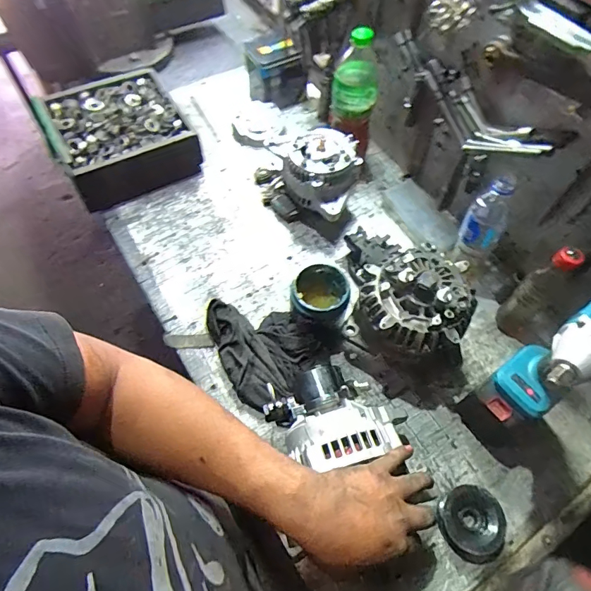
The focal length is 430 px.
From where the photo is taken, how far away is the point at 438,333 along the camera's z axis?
21.69 inches

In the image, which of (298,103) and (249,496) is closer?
(249,496)

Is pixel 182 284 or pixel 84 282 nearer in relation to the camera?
pixel 182 284

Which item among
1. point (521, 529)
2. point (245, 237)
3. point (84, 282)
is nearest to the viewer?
point (521, 529)

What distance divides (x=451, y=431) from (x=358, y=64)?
2.040 feet

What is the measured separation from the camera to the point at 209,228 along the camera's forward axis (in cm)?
81.8

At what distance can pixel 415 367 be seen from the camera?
0.671 metres

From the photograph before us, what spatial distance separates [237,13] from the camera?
1.136 meters

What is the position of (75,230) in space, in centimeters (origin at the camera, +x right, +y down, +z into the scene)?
(-93.3, -27.4, 181.1)

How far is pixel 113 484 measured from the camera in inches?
11.70

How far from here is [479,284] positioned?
77.2 centimetres

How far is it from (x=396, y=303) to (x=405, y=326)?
0.039m

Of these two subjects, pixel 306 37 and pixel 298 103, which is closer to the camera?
pixel 306 37

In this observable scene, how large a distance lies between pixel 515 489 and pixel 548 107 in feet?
1.728

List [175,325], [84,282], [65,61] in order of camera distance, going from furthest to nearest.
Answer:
[84,282] → [65,61] → [175,325]

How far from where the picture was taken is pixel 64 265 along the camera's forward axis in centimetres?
178.9

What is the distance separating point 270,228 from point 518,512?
600mm

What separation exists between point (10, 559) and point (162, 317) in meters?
0.519

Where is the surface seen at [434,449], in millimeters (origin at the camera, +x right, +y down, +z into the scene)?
(203, 226, 627)

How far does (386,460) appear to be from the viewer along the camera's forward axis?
472mm

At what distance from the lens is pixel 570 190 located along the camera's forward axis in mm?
607

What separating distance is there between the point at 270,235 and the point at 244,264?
0.264ft

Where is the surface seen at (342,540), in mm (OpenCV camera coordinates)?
(44, 233, 406)
